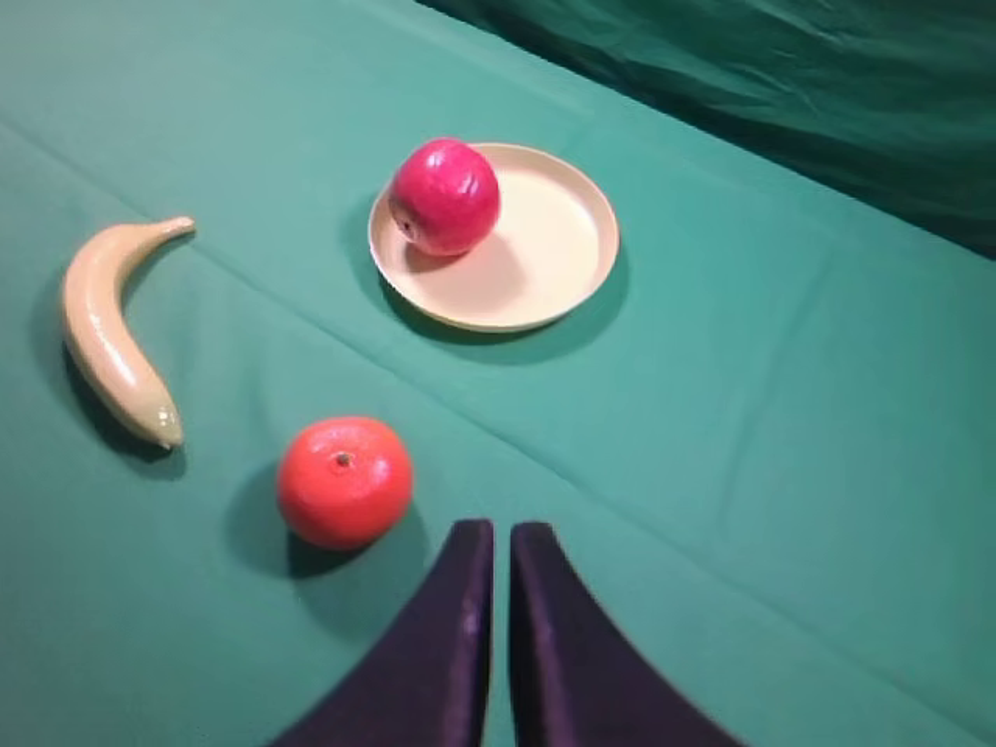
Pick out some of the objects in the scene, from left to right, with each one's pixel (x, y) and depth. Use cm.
1. yellow banana: [98, 338], 47.4 cm
2. red tomato: [343, 483], 41.2 cm
3. pink apple: [445, 196], 49.8 cm

